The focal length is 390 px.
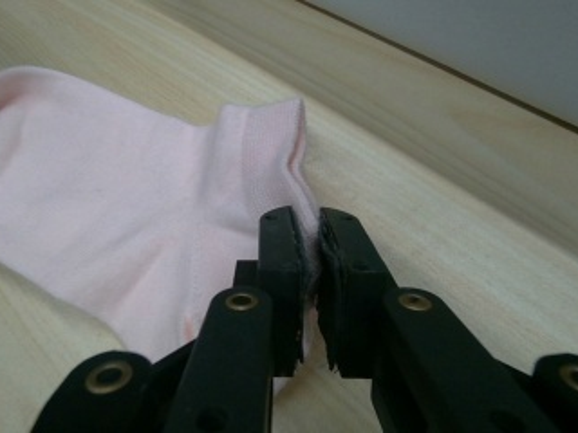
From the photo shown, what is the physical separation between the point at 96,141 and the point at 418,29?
136 millimetres

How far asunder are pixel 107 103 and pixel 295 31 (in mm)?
90

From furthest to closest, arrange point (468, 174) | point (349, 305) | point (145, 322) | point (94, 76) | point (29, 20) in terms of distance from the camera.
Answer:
point (29, 20) > point (94, 76) > point (468, 174) > point (145, 322) > point (349, 305)

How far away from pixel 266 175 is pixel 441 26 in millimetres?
85

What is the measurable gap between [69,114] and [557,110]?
7.49 inches

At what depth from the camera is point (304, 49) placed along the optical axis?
0.175 m

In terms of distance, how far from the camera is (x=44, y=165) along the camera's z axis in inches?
6.20

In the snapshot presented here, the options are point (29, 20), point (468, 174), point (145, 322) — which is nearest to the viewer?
point (145, 322)

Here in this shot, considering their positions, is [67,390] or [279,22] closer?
[67,390]

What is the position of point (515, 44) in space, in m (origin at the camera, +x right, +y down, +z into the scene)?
(0.073, -0.055, 0.128)

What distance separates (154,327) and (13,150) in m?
0.110

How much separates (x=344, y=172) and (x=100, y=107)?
10.9 centimetres

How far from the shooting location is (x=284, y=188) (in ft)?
0.388

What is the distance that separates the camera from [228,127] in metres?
0.142

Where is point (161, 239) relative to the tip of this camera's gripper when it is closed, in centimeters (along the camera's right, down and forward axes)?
(-4.6, -0.1, 1.7)

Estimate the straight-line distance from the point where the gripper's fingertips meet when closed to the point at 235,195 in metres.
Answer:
0.032

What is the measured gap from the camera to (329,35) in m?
0.177

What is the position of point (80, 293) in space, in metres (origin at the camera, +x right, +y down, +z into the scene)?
(-0.066, 0.024, 0.121)

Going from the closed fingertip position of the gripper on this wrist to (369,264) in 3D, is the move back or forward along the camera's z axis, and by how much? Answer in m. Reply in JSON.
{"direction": "back", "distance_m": 0.036}

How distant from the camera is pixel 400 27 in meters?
0.157

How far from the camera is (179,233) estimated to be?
12.9 centimetres

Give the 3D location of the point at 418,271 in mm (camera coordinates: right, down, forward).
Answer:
(42, 18, 130)

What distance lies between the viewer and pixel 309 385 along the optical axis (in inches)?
4.69

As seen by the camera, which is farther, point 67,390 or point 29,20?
point 29,20

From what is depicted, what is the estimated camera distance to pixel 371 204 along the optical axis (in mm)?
141

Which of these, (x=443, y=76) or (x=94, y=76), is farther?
(x=94, y=76)

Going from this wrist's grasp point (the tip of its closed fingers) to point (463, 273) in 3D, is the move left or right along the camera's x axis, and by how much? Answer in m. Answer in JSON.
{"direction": "right", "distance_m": 0.052}
